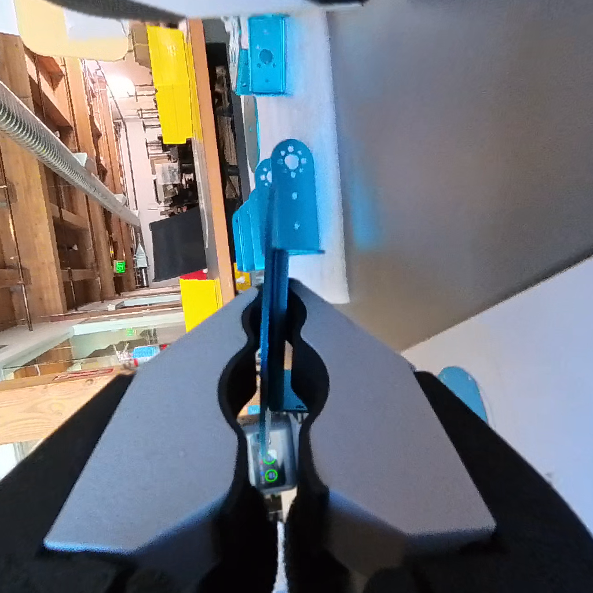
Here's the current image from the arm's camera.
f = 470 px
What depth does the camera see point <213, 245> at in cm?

About 120.3 centimeters.

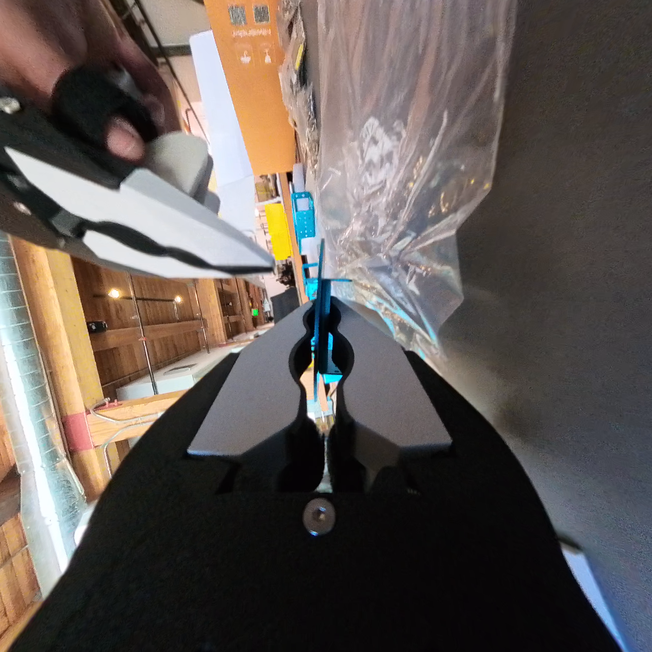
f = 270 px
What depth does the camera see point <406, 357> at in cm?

About 9.3 centimeters.

